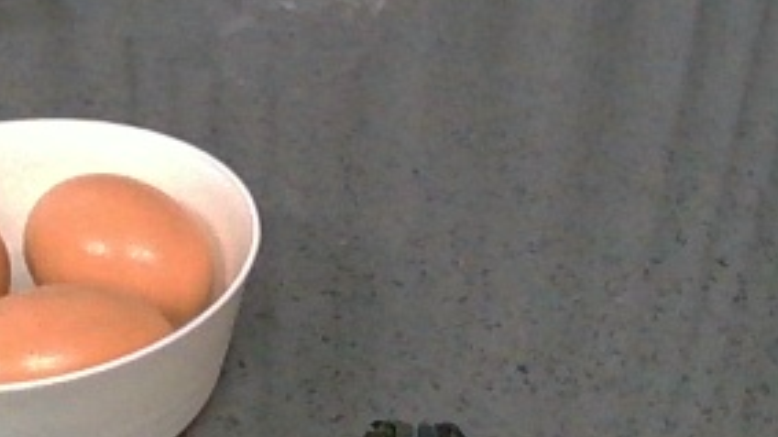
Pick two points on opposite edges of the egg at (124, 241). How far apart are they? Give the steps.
Physical span ≈ 5.2 cm
Opposite edges: (31, 212), (212, 270)
Span in the image = √((212 - 31)² + (270 - 212)²) = 190 px
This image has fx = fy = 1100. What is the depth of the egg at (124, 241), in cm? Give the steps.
Distance = focal length × physical span / span in the image = 1100 × 5.2 / 190 = 30.1 cm
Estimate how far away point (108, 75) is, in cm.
46.5
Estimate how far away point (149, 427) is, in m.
0.253
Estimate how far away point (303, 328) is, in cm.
31.5
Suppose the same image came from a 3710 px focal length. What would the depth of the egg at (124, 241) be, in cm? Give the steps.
Distance = focal length × physical span / span in the image = 3710 × 5.2 / 190 = 101.5 cm
